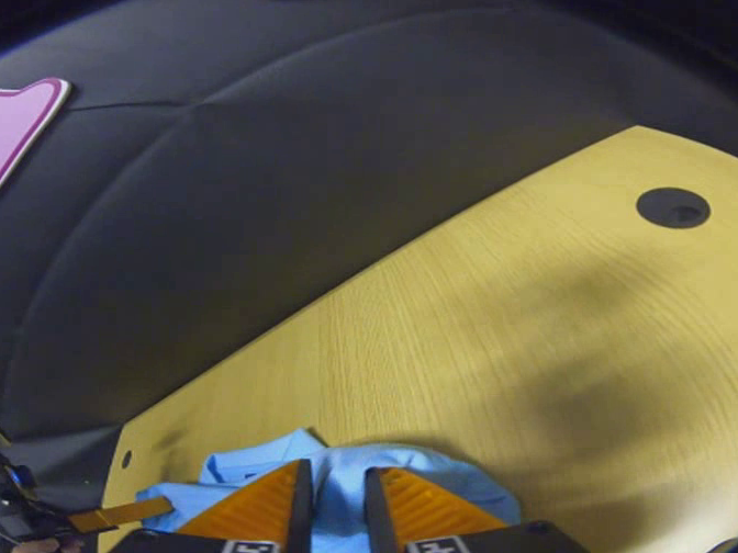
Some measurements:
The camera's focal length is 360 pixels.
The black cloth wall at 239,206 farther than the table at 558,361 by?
Approximately 8.4 centimetres
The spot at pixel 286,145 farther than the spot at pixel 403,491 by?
Approximately 14.0 centimetres
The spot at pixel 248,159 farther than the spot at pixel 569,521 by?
Approximately 13.3 centimetres
